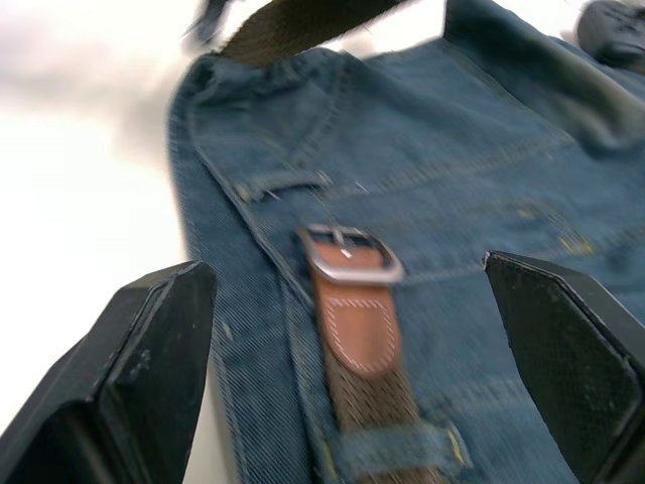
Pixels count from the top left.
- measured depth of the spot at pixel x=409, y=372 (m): 0.154
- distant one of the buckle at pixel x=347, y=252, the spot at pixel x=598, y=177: spot at pixel x=598, y=177
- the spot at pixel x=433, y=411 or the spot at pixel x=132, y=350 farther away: spot at pixel x=433, y=411
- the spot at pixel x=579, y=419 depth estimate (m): 0.067
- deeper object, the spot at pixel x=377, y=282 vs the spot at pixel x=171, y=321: spot at pixel x=377, y=282
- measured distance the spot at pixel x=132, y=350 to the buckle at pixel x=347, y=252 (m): 0.124
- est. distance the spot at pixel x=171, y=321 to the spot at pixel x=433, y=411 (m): 0.113
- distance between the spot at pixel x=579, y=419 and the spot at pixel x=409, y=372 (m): 0.090
